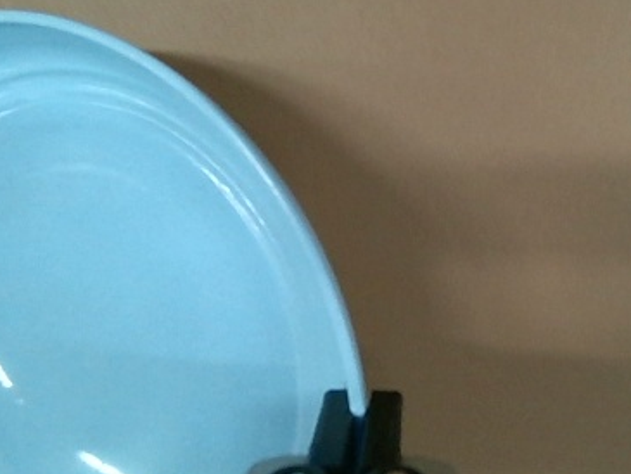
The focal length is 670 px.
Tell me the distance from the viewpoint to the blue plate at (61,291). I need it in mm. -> 183
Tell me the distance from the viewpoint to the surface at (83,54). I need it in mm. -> 150
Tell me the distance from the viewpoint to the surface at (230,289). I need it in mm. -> 165
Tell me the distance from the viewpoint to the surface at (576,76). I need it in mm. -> 190
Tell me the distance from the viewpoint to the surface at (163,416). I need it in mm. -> 184
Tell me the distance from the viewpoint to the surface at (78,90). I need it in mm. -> 159
